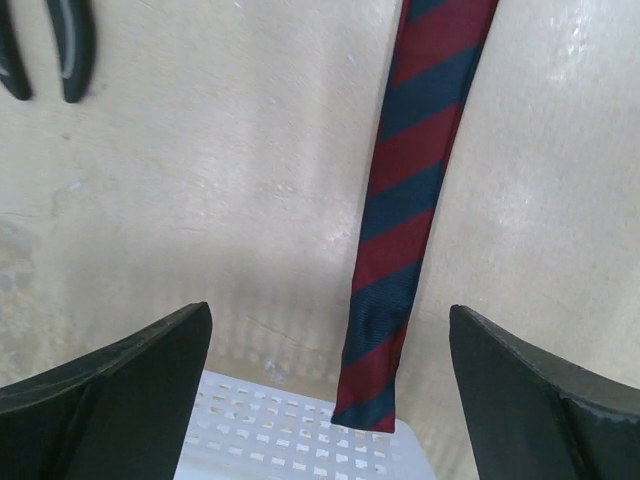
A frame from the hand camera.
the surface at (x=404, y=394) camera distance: 27.6 cm
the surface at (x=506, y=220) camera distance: 22.4 cm
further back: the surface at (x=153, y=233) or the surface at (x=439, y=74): the surface at (x=153, y=233)
